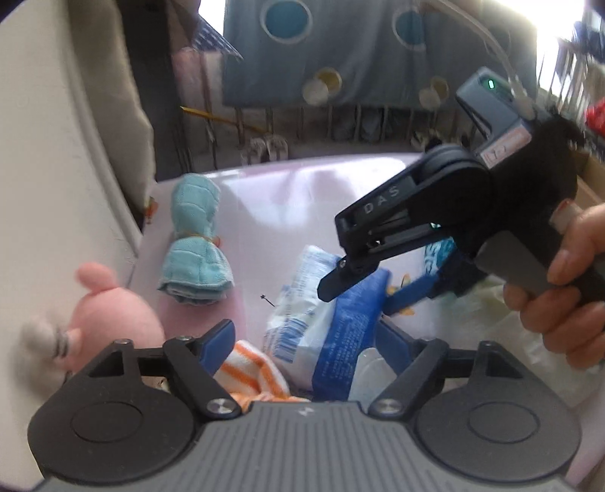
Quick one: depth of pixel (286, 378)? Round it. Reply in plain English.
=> Looking through the camera, pixel (286, 378) is about 20 cm away.
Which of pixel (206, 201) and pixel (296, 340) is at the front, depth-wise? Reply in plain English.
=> Depth-wise, of pixel (206, 201) and pixel (296, 340), the nearer is pixel (296, 340).
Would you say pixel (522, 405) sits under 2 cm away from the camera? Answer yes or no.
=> No.
